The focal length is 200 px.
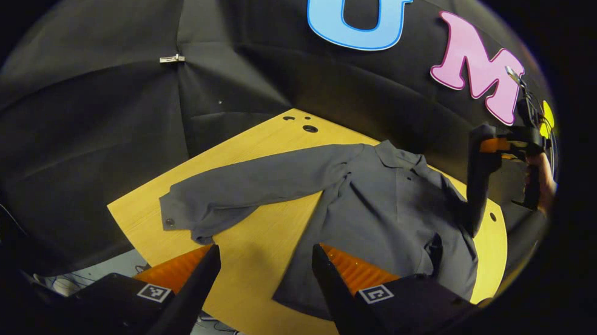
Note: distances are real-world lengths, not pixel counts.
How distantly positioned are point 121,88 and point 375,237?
2.812 ft

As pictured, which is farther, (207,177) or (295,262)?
(207,177)

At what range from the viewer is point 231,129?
795 mm

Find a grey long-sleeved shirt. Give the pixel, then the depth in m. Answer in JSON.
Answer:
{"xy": [383, 211], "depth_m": 0.363}

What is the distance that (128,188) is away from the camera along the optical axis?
0.568m

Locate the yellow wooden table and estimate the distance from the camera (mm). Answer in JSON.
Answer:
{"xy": [255, 242], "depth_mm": 276}

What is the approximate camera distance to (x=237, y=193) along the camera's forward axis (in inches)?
13.50

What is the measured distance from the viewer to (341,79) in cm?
56.6

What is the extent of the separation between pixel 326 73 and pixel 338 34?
0.166m

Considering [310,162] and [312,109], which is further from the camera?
[312,109]

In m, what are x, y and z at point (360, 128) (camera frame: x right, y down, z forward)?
(0.232, -0.159, 0.683)

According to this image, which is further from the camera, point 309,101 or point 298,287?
point 309,101

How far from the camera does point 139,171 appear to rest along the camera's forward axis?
587 millimetres

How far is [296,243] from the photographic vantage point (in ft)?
0.952

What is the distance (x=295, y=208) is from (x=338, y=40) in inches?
21.40

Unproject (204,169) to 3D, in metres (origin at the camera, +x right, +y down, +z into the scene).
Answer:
(-0.206, 0.006, 0.394)

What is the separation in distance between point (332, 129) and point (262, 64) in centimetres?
39.6

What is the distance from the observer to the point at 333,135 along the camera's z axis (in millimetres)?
648

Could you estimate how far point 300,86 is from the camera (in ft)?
2.189
